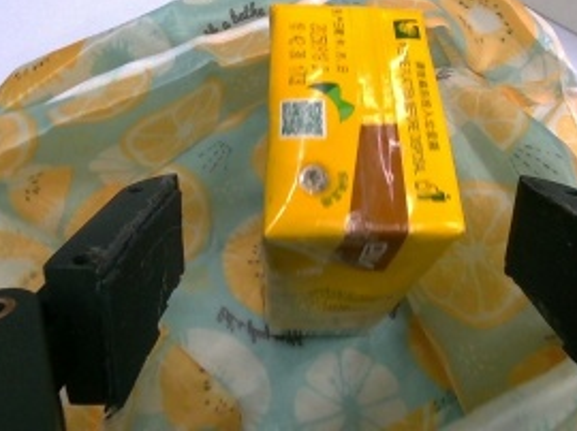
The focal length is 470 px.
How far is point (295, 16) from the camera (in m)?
0.114
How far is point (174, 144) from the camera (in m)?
0.186
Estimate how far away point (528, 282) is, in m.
0.093
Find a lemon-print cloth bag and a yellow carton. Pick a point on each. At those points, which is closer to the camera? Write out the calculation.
Lemon-print cloth bag: pixel (133, 105), depth: about 15.3 cm
Yellow carton: pixel (364, 212), depth: about 9.1 cm
Compare the depths: 9.1 < 15.3
Closer: yellow carton
